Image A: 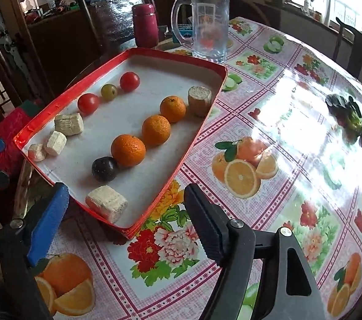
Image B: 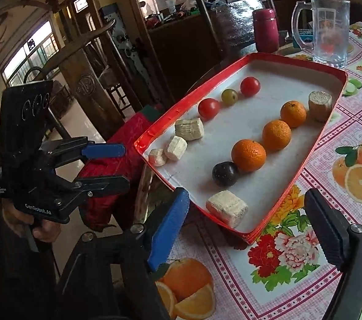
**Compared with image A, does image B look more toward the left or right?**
Left.

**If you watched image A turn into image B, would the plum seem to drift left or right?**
Right.

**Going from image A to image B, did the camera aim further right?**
No.

